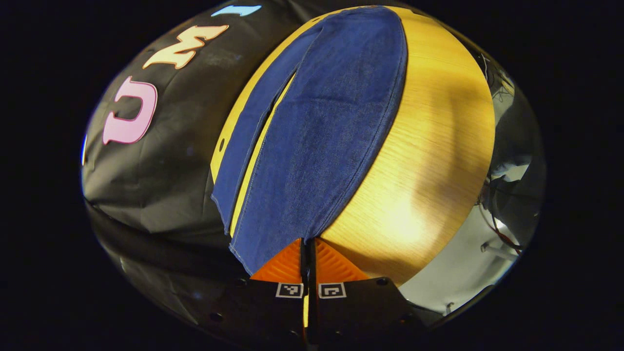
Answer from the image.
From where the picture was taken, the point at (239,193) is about 29.9 cm away.
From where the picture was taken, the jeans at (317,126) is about 15.4 cm away.
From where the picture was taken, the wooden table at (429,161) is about 8.1 cm away.
